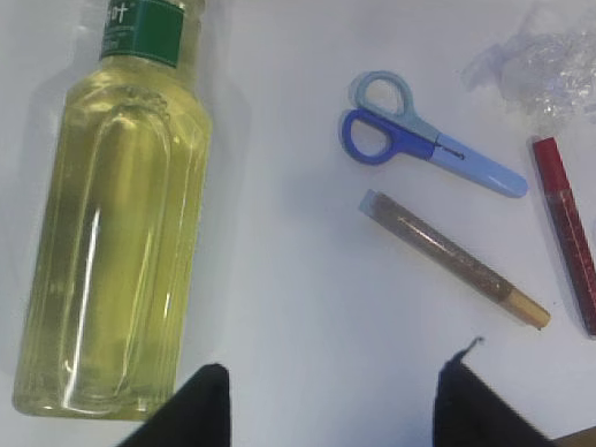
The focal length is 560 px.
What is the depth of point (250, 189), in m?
0.30
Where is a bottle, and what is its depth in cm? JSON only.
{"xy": [101, 338], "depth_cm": 22.1}
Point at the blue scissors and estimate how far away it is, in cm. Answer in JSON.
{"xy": [409, 134], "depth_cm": 32.4}
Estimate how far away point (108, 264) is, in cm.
22.3
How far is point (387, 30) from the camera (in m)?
0.33
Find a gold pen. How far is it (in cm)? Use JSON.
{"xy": [394, 217], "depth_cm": 31.3}
